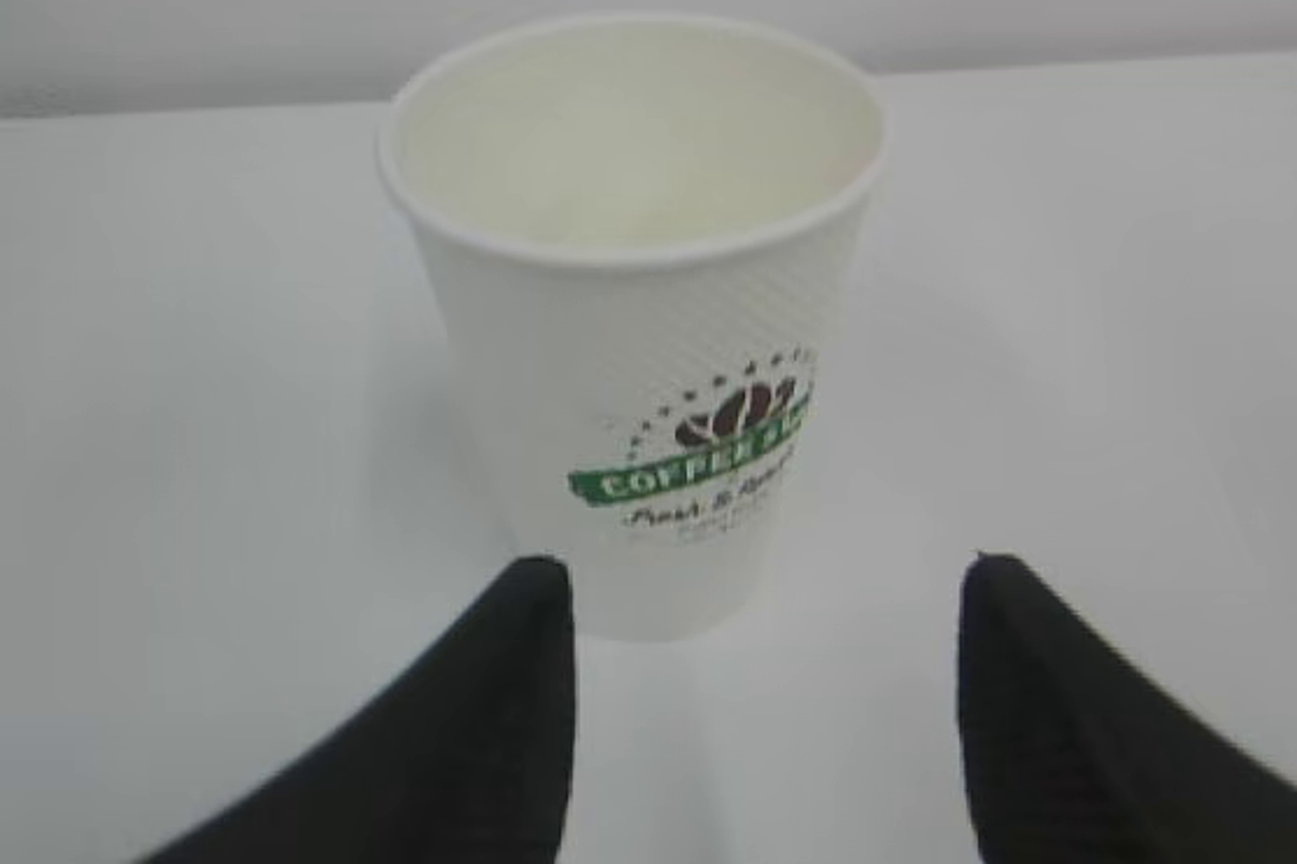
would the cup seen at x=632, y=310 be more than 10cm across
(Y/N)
N
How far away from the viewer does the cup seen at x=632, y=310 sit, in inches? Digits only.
7.1
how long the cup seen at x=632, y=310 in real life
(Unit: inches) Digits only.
4.5
